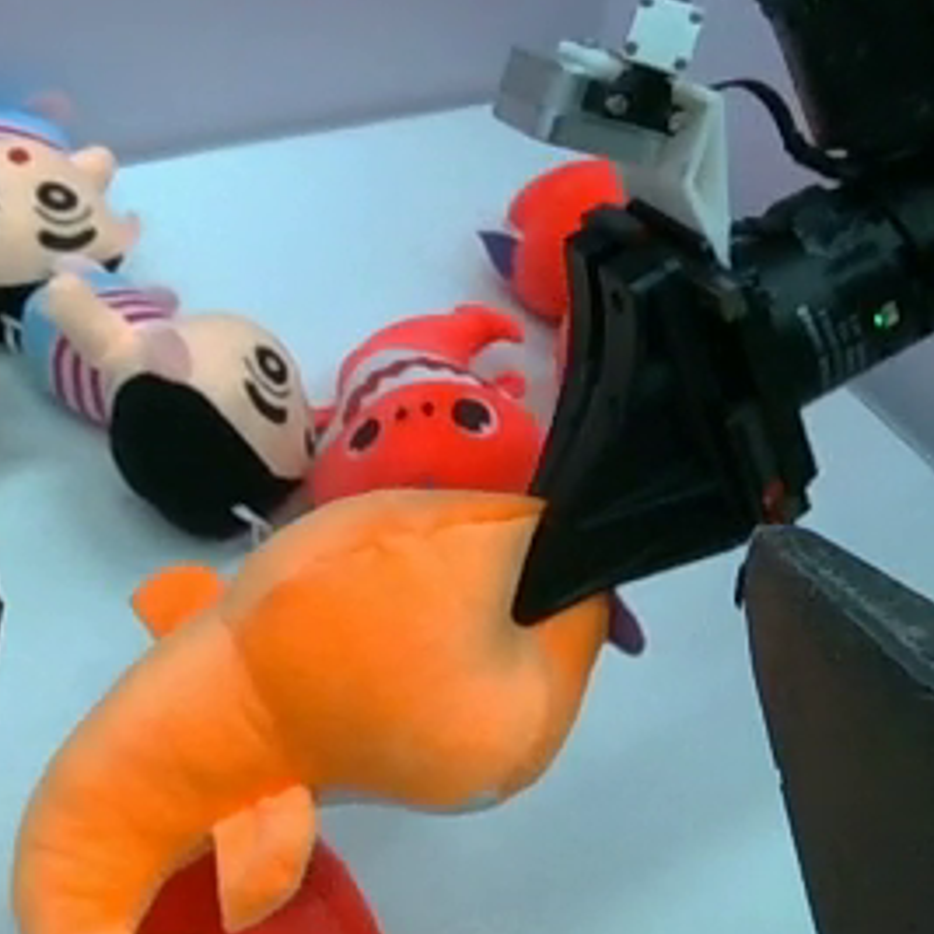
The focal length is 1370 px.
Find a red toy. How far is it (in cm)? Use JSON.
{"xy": [418, 421], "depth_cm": 65.7}
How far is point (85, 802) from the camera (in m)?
0.399
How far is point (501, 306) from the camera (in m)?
0.902
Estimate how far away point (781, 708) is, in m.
0.139
